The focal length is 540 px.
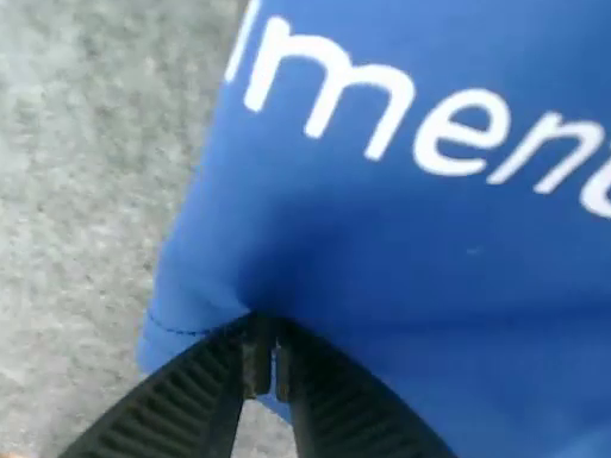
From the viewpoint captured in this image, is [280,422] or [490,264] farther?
[280,422]

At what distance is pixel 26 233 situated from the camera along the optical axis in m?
0.157

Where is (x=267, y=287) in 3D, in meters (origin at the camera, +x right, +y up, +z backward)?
(-0.010, -0.016, -0.143)

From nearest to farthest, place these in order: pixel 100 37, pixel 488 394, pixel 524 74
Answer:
pixel 524 74 → pixel 100 37 → pixel 488 394

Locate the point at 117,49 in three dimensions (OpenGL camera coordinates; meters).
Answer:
(-0.043, 0.041, -0.125)

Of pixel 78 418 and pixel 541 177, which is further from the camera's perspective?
pixel 78 418

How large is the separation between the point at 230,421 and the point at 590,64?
0.099 metres

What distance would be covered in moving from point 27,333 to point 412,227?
135 millimetres

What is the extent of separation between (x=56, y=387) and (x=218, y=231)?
100 millimetres

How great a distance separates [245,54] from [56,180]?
0.215 ft

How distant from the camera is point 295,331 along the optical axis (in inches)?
5.07

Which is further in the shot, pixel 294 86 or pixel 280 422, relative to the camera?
pixel 280 422

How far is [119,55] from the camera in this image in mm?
126

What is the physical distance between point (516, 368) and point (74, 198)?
0.424ft

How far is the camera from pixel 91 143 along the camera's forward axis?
13.9cm

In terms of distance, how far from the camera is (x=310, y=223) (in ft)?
0.421

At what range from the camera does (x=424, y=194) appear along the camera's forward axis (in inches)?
4.65

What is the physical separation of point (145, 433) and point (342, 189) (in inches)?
2.52

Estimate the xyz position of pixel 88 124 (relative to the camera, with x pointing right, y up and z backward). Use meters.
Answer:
(-0.055, 0.026, -0.136)

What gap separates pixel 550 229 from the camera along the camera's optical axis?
117 mm

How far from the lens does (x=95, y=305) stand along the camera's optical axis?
0.553 feet

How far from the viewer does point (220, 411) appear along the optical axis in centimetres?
10.4

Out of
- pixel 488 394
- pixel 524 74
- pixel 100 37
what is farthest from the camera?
pixel 488 394
